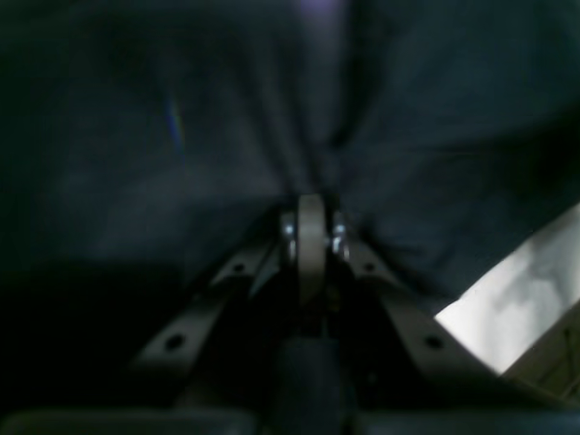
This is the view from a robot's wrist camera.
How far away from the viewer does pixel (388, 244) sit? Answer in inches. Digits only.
6

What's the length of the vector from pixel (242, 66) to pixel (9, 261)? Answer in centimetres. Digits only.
10

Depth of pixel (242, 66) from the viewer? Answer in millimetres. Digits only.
121

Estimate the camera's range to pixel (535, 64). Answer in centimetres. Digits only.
17

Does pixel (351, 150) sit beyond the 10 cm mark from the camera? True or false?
True

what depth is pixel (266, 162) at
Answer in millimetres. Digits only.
127

